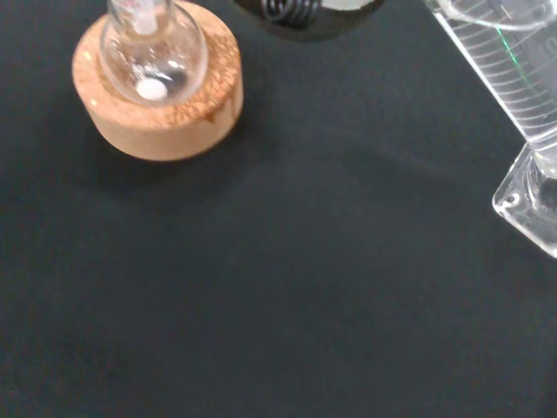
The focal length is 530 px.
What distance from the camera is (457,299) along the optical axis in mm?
243

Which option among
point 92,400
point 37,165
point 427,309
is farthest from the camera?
point 37,165

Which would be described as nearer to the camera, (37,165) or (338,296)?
(338,296)

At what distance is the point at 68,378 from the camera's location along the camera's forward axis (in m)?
0.223

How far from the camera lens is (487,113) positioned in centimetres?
28.5

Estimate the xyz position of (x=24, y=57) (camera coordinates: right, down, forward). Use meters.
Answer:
(-0.138, -0.083, 0.289)

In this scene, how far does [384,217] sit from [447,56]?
108mm

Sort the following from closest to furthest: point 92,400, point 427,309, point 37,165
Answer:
point 92,400 < point 427,309 < point 37,165

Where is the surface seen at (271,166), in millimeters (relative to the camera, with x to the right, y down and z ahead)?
(-5, -22, 268)

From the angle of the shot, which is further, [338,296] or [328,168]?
[328,168]

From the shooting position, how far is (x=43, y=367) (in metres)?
0.224

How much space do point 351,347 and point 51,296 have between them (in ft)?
0.438

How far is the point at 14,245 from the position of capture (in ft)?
0.805

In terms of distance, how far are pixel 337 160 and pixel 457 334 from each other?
10.0 cm

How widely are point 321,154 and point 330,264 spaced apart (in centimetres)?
5.9

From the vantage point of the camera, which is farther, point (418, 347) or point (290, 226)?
point (290, 226)

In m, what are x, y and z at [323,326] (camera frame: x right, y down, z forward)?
(0.019, 0.052, 0.236)

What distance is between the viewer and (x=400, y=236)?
0.255 meters

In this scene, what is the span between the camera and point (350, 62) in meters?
0.296

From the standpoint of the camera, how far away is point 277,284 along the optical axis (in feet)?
0.796

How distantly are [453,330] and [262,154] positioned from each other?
4.85 inches

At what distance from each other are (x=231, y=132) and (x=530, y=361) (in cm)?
17.6

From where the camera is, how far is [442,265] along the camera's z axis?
0.819ft
